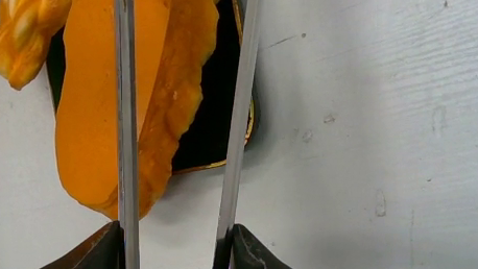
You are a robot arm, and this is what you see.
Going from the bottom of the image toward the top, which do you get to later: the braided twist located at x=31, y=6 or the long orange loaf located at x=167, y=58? The braided twist
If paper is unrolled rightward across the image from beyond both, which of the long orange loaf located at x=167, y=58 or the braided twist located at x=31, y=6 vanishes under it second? The long orange loaf
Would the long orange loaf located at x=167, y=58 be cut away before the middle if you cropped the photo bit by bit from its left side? Yes
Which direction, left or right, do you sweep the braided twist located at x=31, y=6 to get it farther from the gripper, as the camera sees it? Left
